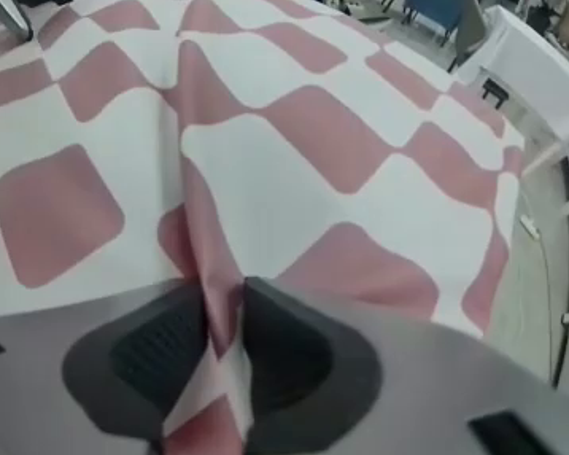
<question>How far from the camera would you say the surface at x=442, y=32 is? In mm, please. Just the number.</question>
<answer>2330</answer>
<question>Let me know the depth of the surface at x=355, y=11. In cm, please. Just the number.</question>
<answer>186.4</answer>
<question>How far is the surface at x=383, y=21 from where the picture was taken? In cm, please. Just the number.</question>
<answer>201.6</answer>
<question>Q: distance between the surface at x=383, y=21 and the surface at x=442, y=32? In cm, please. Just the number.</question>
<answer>111.3</answer>
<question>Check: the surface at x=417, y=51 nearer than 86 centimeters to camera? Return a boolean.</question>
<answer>false</answer>
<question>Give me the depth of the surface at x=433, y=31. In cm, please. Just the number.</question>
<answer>230.5</answer>
